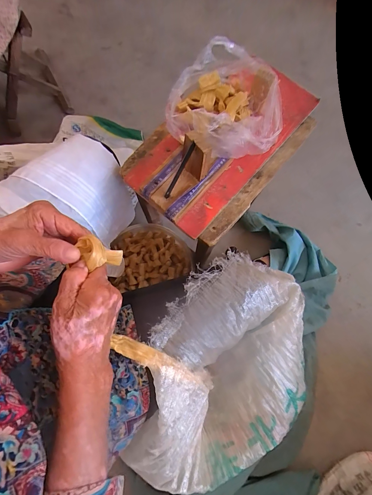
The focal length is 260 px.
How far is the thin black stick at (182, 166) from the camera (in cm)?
39.8
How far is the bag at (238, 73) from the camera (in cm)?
44.2
